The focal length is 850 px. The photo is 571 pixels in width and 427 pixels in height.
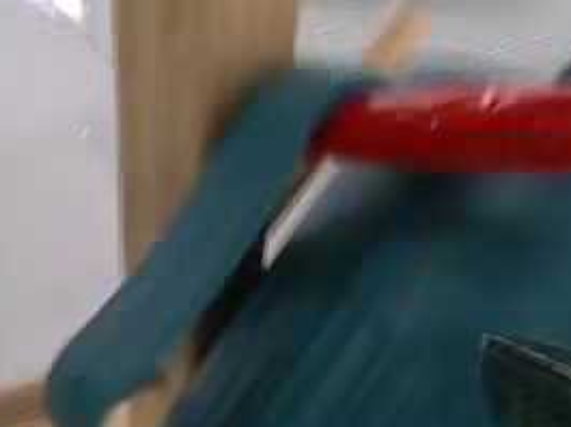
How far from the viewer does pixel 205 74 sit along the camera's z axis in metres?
0.13

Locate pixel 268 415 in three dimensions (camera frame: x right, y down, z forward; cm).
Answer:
(-0.3, 3.0, 12.6)

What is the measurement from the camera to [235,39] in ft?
0.41

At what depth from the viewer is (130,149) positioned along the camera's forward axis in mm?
144

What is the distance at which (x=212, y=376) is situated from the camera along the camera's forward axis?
0.443 feet

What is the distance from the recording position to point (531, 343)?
98mm

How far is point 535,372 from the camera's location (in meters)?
0.09

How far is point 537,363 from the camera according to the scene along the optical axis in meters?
0.09

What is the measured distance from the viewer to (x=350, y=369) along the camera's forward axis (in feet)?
0.41

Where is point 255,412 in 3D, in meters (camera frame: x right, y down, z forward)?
(-0.005, 0.030, 0.128)

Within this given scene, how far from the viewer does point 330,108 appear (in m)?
0.12

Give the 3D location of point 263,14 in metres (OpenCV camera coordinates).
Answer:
(-0.003, -0.029, 0.127)
